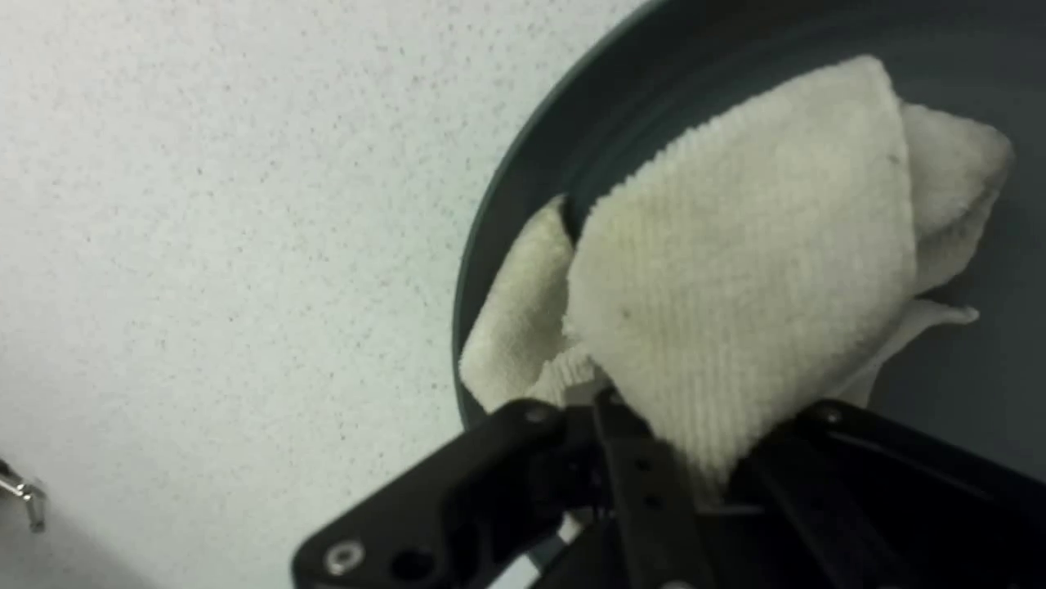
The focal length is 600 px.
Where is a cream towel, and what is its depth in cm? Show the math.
Position in the image: (744, 253)
Opposite edges: (670, 143), (814, 401)
Size in pixels = √((814 - 670)² + (401 - 143)²) = 295 px
Physical size ≈ 5.8 cm
Depth = focal length × physical size / size in pixels = 600 × 5.8 / 295 = 11.8 cm
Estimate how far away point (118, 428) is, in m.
0.351
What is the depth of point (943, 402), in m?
0.180
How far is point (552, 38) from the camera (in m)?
0.184
